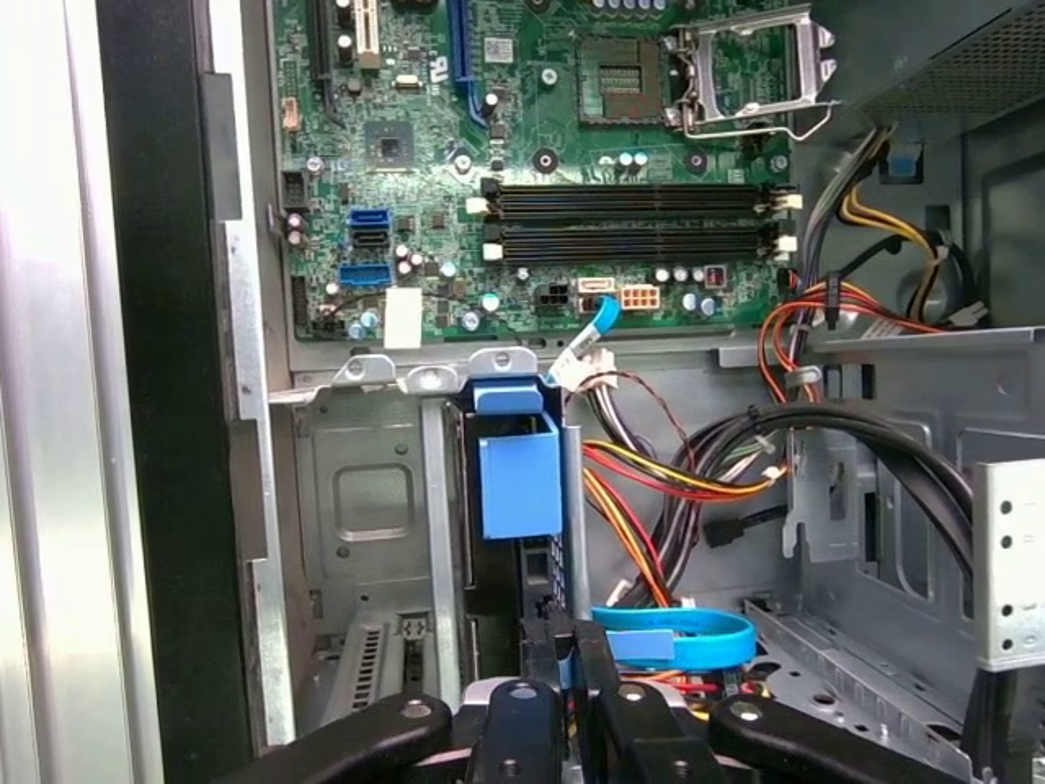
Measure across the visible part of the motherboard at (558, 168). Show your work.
Physical size ~ 24.1 cm
Opposite edges: (279, 172), (787, 166)
Apparent size = sqrt((787 - 279)**2 + (172 - 166)**2) = 508 px
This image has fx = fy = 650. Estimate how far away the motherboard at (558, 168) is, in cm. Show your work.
Distance = focal length * physical size / apparent size = 650 * 24.1 / 508 = 30.8 cm
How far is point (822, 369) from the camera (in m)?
0.306
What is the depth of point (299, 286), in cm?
28.5
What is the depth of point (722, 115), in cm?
31.0
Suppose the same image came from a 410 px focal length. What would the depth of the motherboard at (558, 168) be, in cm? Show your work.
Distance = focal length * physical size / apparent size = 410 * 24.1 / 508 = 19.5 cm
